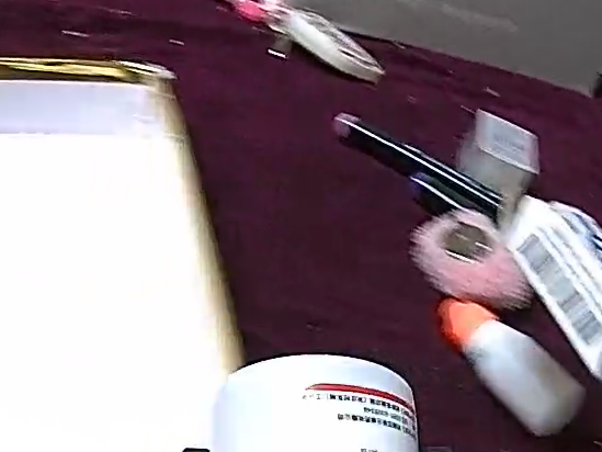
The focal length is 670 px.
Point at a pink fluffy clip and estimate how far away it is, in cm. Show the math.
Pixel: (462, 253)
Endpoints: (439, 217), (495, 309)
Size in pixels = sqrt((495 - 439)^2 + (309 - 217)^2) = 108 px
Physical size: about 5.2 cm
Distance from the camera = focal length * physical size / size in pixels = 670 * 5.2 / 108 = 32.3 cm
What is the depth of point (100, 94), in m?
0.33
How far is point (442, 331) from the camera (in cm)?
29.7
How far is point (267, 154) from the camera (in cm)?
36.7
